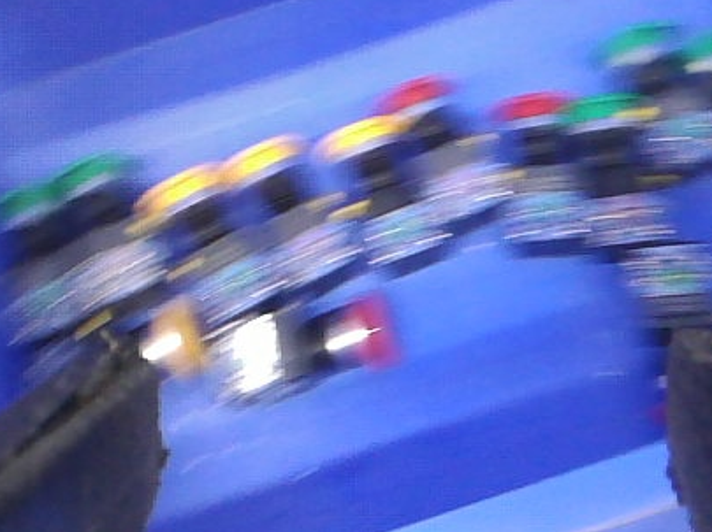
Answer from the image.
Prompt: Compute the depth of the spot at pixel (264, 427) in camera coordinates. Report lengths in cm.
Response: 40.7

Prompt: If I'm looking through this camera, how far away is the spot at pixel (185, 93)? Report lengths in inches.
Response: 18.2

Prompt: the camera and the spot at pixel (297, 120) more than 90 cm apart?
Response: No

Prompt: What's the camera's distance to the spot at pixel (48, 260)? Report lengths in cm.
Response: 41.0

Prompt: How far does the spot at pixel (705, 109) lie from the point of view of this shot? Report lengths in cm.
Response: 38.9

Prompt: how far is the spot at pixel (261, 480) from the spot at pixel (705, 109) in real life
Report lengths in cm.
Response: 26.5

